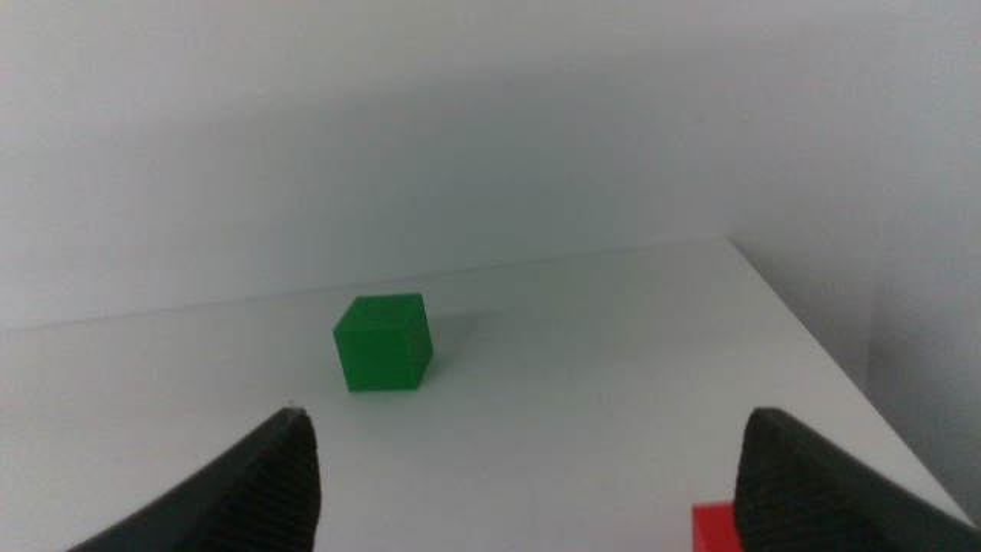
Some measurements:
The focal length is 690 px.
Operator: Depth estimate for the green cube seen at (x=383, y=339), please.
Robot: 469 mm
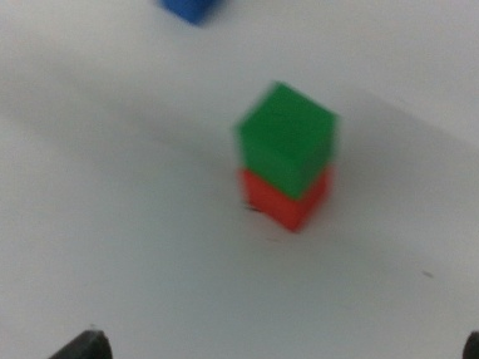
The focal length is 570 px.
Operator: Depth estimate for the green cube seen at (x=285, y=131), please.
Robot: 373 mm
